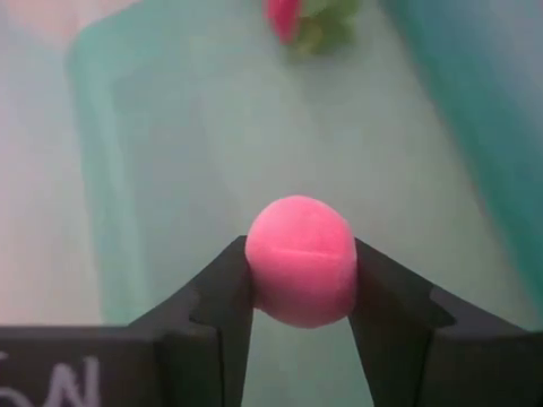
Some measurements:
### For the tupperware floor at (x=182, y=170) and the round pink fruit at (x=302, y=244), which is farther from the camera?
the tupperware floor

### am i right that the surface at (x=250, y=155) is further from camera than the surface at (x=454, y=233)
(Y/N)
Y

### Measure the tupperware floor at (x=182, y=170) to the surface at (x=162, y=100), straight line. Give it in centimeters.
roughly 4.1 centimetres

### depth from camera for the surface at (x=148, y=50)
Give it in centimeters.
roughly 19.6 centimetres

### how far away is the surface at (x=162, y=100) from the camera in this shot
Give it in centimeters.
roughly 18.6 centimetres

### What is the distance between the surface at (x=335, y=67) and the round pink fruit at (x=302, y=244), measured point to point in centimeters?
roughly 10.8 centimetres

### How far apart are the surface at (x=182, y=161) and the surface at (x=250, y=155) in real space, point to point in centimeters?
roughly 3.4 centimetres

